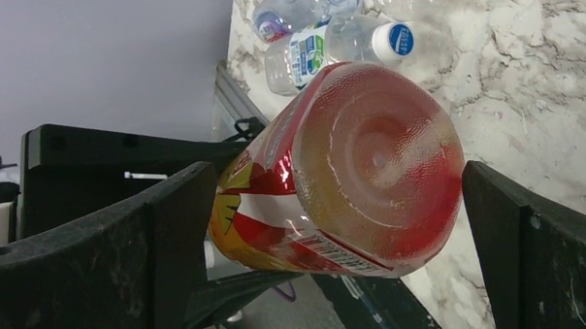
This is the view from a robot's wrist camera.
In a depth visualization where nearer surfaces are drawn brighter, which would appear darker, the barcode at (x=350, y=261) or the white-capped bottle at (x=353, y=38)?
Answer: the white-capped bottle
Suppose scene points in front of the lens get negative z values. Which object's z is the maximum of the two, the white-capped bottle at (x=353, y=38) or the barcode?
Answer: the barcode
